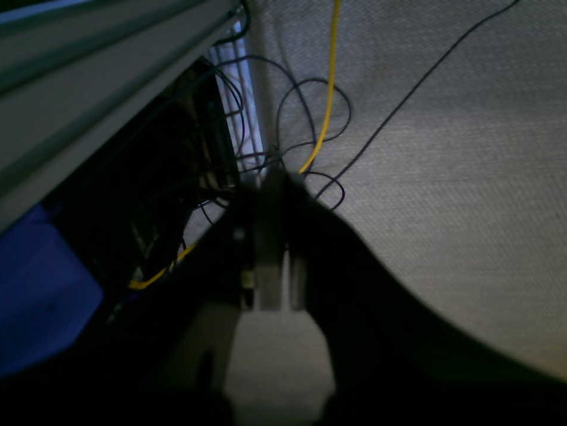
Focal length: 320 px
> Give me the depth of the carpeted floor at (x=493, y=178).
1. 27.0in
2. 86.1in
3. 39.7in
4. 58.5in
1
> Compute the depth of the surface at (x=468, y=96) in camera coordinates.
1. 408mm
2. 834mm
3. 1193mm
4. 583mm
4
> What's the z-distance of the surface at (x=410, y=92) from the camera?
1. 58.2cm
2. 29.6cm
1
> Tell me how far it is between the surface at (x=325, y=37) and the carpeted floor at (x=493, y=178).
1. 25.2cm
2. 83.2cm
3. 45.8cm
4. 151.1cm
3
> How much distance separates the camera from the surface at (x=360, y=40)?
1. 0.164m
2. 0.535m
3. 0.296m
2
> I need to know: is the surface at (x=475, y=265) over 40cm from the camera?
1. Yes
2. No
1
